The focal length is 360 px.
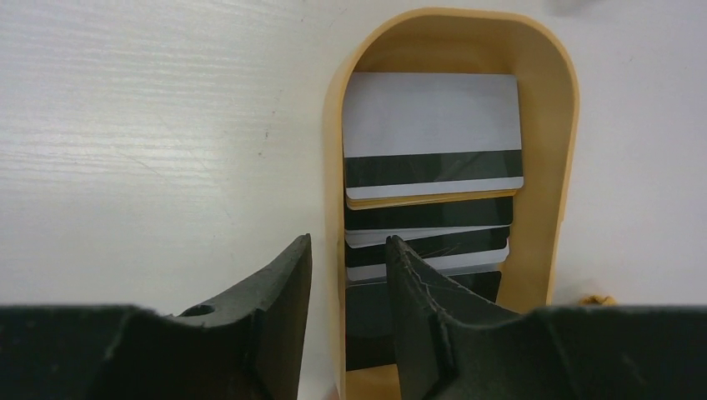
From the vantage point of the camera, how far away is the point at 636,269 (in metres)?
0.237

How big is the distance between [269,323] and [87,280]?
13.4cm

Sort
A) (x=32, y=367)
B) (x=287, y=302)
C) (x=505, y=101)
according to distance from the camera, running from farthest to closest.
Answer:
1. (x=505, y=101)
2. (x=287, y=302)
3. (x=32, y=367)

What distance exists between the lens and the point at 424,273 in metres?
0.100

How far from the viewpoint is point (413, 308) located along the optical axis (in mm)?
84

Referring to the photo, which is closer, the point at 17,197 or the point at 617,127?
the point at 17,197

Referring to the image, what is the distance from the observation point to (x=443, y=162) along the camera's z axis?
0.161m

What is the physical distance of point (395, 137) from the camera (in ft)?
0.512

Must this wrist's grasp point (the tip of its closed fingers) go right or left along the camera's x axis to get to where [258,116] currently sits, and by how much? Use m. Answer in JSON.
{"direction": "left", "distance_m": 0.040}

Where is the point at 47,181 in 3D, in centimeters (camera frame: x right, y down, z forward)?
(-12.6, -0.8, 14.8)

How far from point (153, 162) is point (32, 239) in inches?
2.36

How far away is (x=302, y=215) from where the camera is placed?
6.93 inches

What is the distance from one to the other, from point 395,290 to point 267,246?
8.1cm

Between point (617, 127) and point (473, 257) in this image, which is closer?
point (473, 257)

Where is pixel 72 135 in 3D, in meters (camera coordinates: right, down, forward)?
(-0.114, -0.027, 0.146)

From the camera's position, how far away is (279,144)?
0.166 meters

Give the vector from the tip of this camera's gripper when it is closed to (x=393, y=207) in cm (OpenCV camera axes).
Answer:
(2.0, -1.4, 1.2)

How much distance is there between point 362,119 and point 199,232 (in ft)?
0.297

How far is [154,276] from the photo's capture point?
0.167 m

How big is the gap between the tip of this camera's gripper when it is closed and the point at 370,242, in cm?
1.9

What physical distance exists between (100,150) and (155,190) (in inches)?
1.04

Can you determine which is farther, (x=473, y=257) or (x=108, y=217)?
(x=473, y=257)

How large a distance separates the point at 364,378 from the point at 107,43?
0.196 meters

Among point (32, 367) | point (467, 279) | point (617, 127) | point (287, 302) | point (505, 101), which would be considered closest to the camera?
point (32, 367)

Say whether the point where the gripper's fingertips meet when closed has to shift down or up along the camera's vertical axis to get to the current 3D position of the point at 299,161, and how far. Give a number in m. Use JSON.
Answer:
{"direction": "up", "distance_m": 0.036}

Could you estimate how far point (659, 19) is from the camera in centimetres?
19.6

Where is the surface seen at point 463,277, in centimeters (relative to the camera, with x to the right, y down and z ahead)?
(5.7, 3.9, 18.5)
